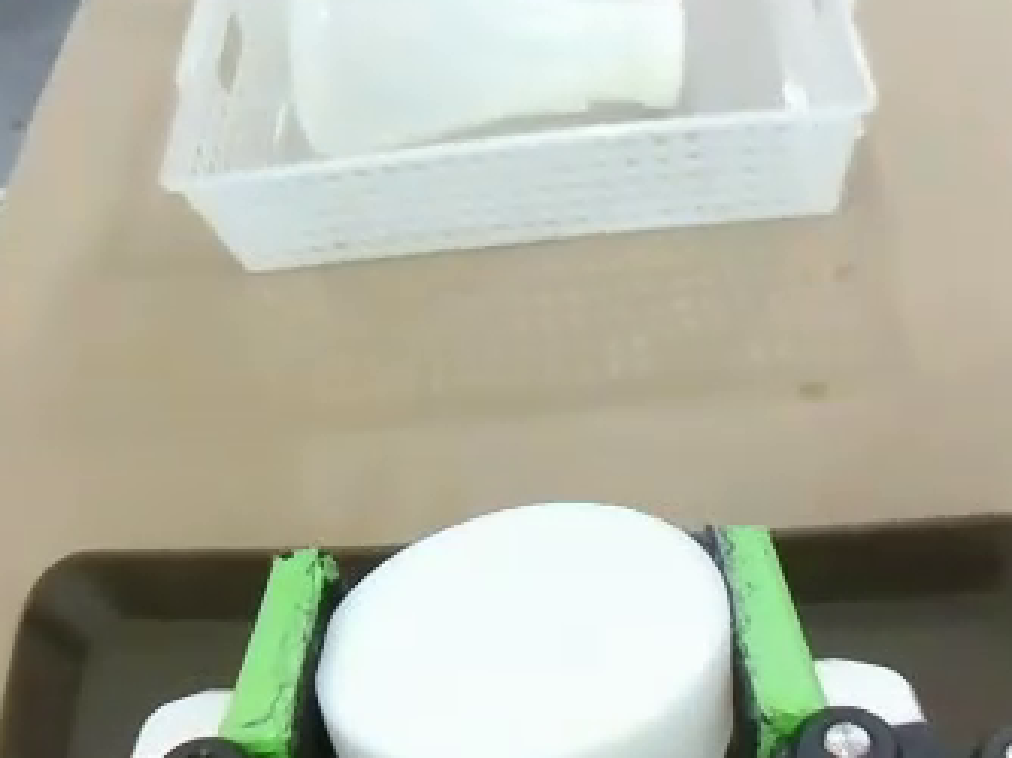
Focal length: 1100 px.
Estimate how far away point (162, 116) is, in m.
0.567
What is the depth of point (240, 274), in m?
0.494
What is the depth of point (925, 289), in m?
0.425
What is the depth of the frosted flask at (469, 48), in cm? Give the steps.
Actual span ~ 16.7 cm
Opposite edges: (292, 48), (683, 48)
Span in pixels = 683 - 292 = 391 px
Distance = focal length * actual span / span in pixels = 1100 * 16.7 / 391 = 47.0 cm
